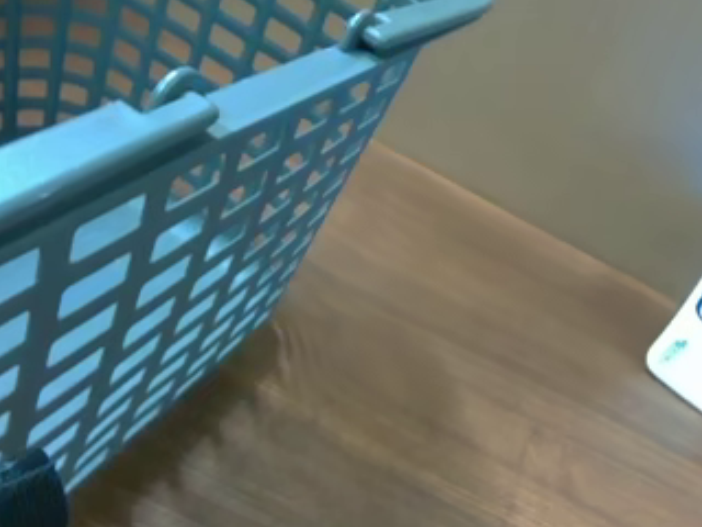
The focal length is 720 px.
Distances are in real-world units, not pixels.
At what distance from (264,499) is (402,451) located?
0.100 meters

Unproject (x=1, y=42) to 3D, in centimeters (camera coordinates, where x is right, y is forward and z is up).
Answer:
(-22.5, 48.1, 14.3)

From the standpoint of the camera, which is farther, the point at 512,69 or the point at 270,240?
the point at 512,69

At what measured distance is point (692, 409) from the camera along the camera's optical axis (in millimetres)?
607

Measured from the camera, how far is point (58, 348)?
231mm

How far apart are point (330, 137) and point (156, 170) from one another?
5.96 inches

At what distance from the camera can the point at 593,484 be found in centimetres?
50.6

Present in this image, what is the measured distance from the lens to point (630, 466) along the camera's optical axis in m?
0.531

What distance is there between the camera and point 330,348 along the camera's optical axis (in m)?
0.523

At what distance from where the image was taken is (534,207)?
2.440ft

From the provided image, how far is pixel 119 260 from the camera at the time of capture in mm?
221

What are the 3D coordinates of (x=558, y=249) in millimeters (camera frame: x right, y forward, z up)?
(218, 729, 15)

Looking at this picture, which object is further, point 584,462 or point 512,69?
point 512,69

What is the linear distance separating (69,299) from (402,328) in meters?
0.377

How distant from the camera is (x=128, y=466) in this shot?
408mm

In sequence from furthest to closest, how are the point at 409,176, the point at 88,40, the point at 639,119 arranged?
the point at 409,176 > the point at 639,119 > the point at 88,40

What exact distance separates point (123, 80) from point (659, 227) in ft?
1.708

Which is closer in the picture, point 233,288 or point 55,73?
point 233,288

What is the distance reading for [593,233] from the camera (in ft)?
2.410

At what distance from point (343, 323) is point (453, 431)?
11.4cm

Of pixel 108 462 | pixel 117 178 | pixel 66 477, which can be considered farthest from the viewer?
pixel 108 462

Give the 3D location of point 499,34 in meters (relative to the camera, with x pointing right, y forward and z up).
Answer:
(0.141, 0.658, 0.218)

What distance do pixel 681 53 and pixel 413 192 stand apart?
28.4 cm
